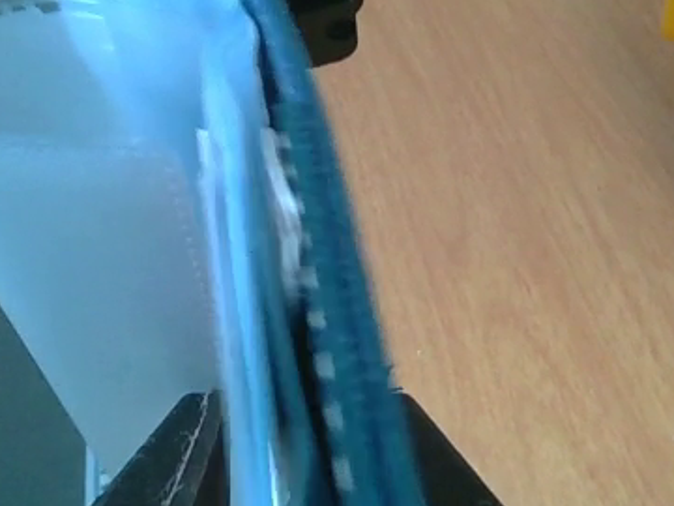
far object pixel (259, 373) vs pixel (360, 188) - Pixel (360, 188)
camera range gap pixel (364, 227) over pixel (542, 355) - 9.1 centimetres
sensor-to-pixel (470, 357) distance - 42.0 centimetres
